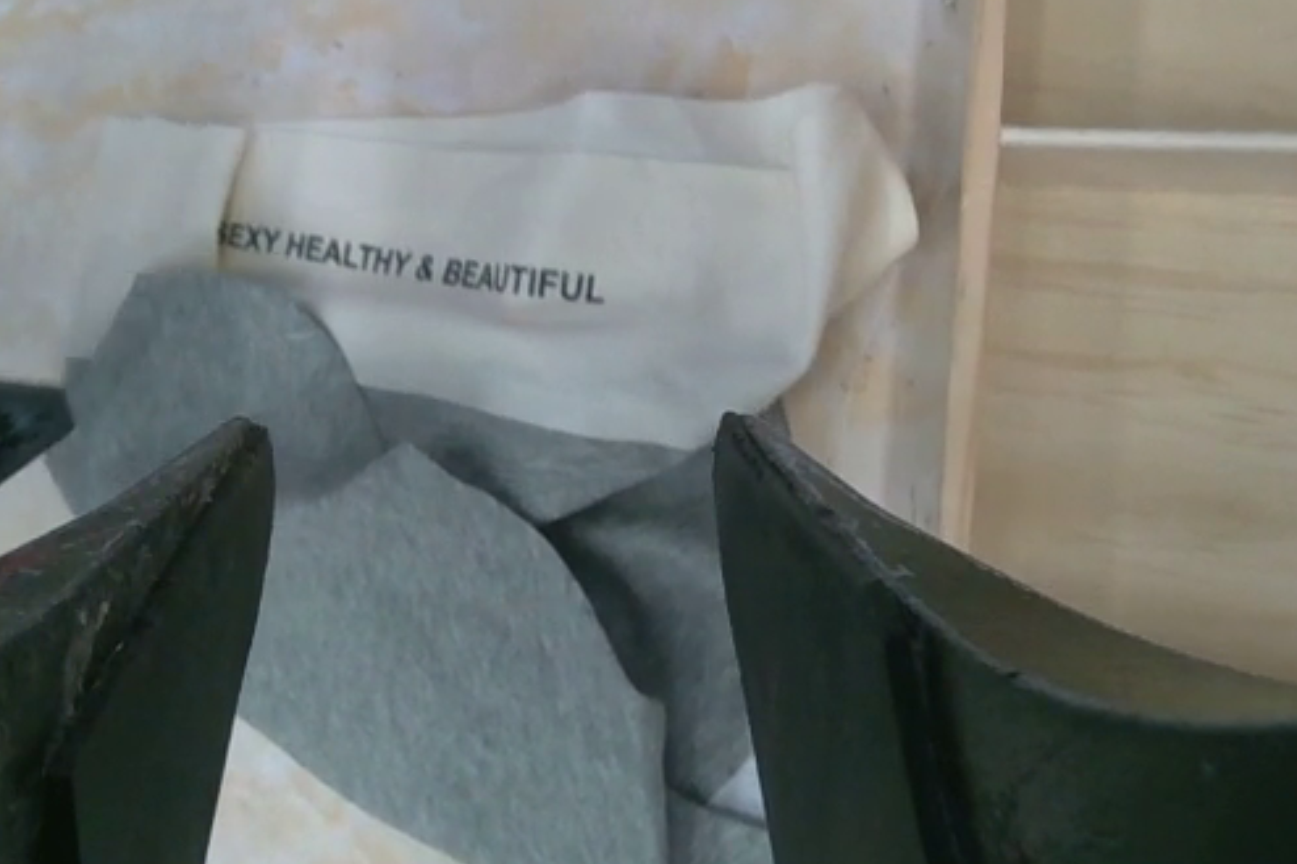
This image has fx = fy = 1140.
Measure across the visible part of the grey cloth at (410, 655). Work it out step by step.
True size ≈ 11.1 cm
Edges: (356, 801), (499, 417)
Size in the image = √((499 - 356)² + (801 - 417)²) = 410 px
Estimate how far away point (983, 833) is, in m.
0.065
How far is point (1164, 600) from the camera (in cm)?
24.6
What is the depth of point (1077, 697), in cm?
6.2
